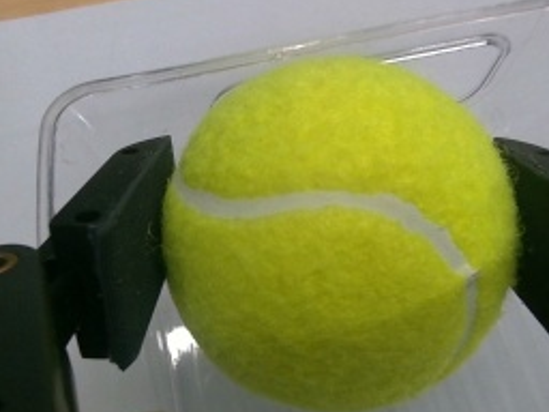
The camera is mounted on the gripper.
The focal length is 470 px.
Q: How far do you reckon the yellow tennis ball near column 339, row 234 is from the surface at column 494, row 340?
A: About 111 mm
Q: How far does the surface at column 142, row 172 sit from the surface at column 389, row 292?
A: About 52 mm
